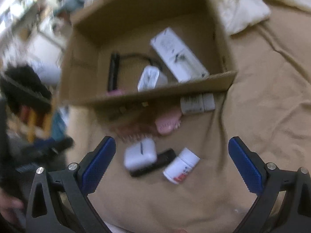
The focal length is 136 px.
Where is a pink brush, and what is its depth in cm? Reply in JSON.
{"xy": [168, 123], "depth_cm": 19.4}
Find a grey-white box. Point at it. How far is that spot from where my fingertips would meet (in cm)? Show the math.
Where the fingertips would meet: pixel (174, 136), depth ≈ 12.9 cm
Grey-white box: pixel (197, 102), depth ≈ 18.6 cm
Forward = object depth - fingertip depth = 18.6 - 12.9 = 5.7 cm
Right of the fingertips ≈ 3.2 cm
Down from the fingertips ≈ -3.1 cm
Straight-line distance = sqrt(forward^2 + right^2 + down^2) = sqrt(5.7^2 + 3.2^2 + (-3.1)^2) = 7.2 cm
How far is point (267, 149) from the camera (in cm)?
14.2
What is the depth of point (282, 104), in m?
0.154
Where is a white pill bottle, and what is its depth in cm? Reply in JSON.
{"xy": [180, 165], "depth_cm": 15.2}
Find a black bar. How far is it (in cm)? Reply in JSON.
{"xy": [156, 163], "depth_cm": 18.0}
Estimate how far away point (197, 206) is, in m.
0.143
